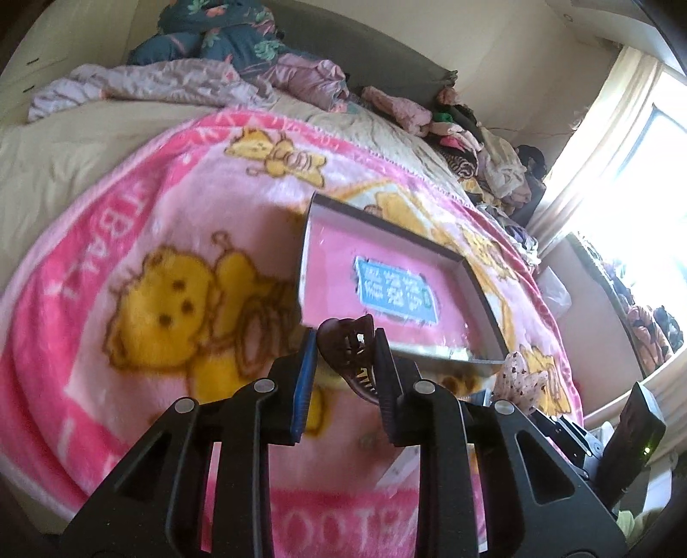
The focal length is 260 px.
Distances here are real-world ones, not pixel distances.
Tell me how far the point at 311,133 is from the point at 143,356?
61.9cm

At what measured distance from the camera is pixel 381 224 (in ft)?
1.323

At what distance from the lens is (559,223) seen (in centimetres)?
136.4

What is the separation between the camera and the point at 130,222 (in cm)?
22.7

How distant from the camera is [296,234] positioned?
0.337m

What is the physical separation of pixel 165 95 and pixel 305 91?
65.9 cm

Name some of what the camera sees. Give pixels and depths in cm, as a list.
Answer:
- pink blanket (129,215): 23.0 cm

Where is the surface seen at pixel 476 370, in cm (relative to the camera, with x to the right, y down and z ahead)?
(16.9, 12.2, 29.0)

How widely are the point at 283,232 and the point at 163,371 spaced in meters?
0.221

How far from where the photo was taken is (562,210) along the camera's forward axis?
1.332m

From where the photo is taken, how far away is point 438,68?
59.98 inches

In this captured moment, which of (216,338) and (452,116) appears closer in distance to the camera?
(216,338)

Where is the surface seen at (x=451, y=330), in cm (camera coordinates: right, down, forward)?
(15.3, 8.0, 34.6)

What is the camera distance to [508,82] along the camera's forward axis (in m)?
1.568

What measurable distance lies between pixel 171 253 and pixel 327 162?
406mm

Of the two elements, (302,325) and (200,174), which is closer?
(302,325)

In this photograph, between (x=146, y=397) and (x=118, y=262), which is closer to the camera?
(x=146, y=397)

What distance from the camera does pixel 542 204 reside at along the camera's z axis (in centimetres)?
151.6
